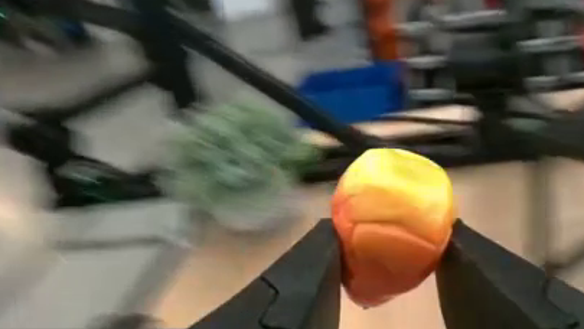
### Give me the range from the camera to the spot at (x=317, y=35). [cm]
295.9

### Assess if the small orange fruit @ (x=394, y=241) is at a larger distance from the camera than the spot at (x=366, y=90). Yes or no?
no

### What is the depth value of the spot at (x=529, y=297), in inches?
2.5

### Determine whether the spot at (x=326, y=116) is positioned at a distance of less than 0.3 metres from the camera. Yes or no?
no

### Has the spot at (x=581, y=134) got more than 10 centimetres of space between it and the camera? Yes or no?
yes

